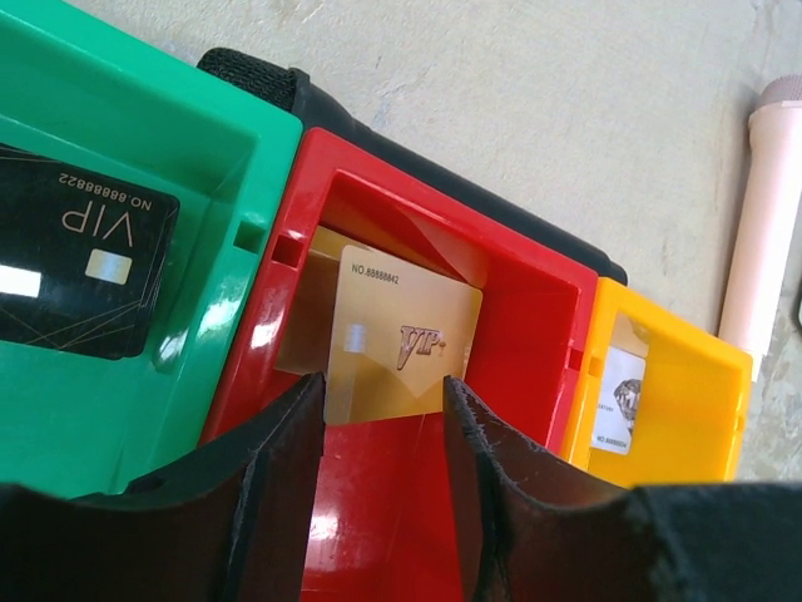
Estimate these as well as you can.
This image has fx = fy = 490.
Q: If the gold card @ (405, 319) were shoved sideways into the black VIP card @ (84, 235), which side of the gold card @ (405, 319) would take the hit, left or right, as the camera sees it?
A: left
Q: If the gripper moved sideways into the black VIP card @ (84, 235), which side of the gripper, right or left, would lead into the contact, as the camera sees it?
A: left
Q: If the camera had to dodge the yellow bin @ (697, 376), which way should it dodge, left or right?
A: left
